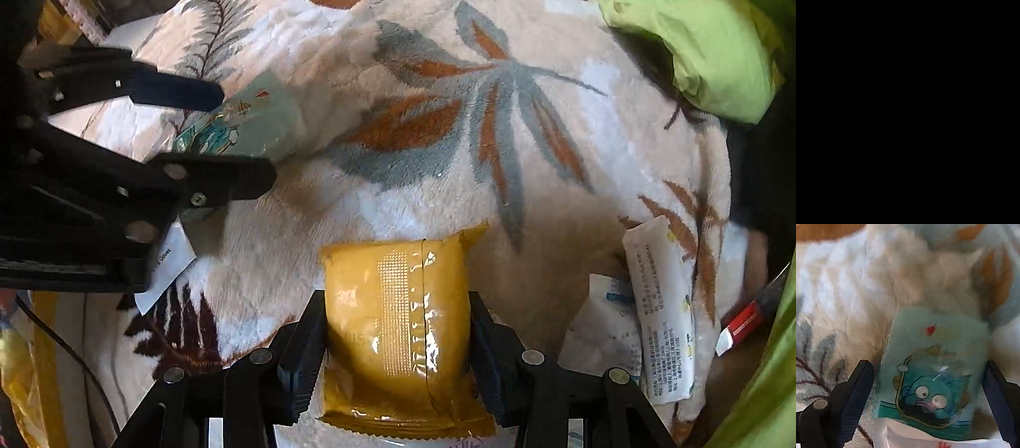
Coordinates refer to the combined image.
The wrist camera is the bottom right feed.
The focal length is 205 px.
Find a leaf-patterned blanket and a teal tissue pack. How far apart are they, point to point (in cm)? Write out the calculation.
Leaf-patterned blanket: at (837, 272), depth ≈ 13.7 cm
Teal tissue pack: at (933, 371), depth ≈ 10.4 cm
Difference across the image ≈ 9.1 cm
Depth difference = 13.7 − 10.4 = 3.3 cm
Distance = √(difference across the image² + depth difference²) = √(9.1² + 3.3²) = 9.7 cm
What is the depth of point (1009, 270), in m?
0.148
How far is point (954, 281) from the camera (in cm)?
14.1
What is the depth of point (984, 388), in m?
0.108
